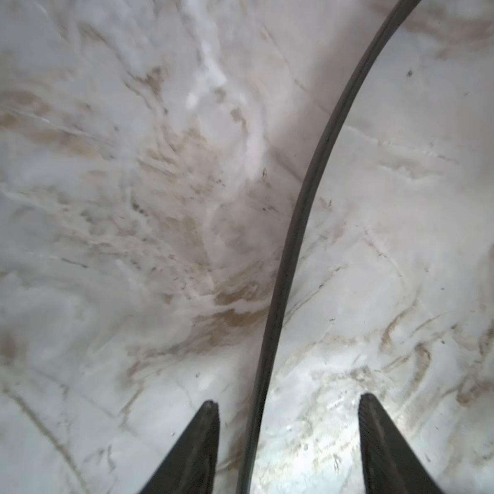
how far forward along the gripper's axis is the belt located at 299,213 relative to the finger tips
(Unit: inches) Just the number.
3
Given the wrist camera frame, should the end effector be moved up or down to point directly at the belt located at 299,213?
up
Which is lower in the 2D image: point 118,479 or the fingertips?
point 118,479
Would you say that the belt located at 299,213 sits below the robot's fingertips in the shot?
no
